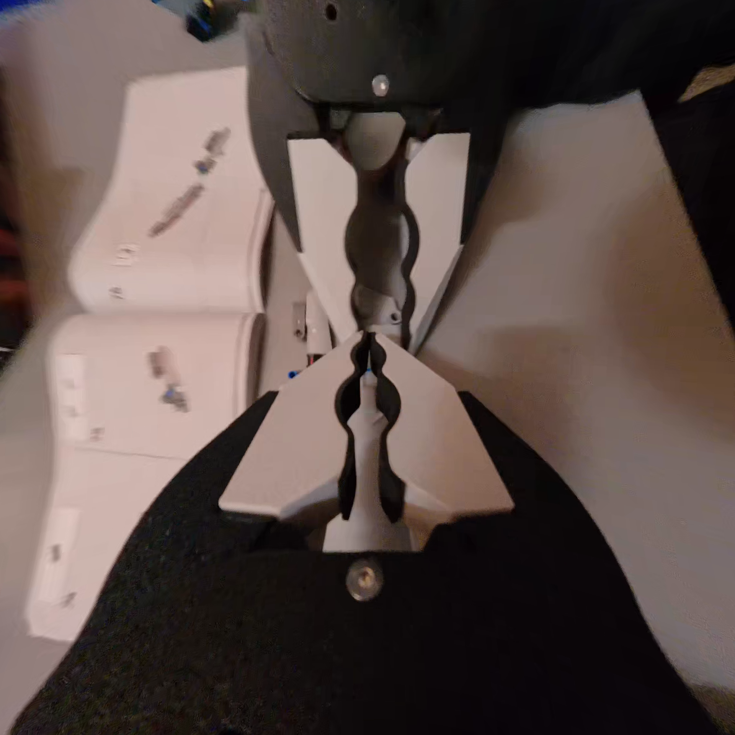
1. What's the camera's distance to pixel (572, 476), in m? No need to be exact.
~0.16 m
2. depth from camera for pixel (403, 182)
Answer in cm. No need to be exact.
~12 cm
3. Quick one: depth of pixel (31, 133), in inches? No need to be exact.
~10 in
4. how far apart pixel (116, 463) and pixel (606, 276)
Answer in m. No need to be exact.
~0.31 m
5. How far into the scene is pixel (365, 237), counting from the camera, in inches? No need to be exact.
~8 in
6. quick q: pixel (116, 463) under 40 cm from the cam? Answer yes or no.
yes
